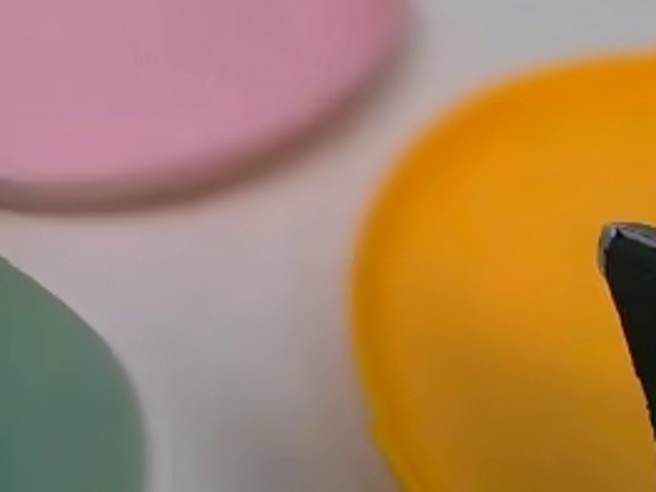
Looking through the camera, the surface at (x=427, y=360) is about 22 cm away.
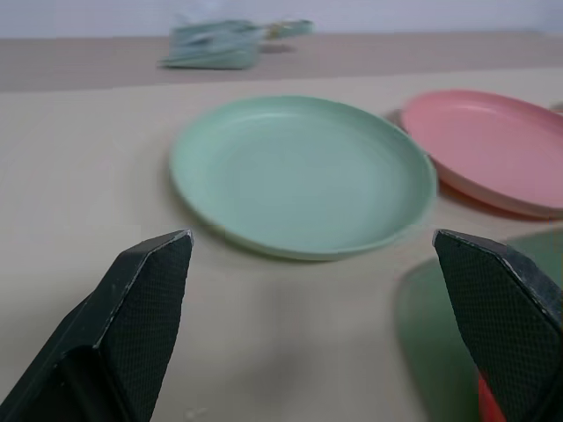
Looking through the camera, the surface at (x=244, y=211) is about 23 cm away.
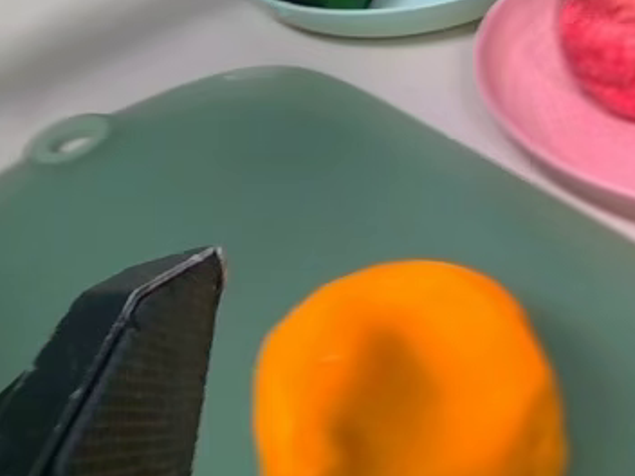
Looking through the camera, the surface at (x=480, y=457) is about 13 cm away.
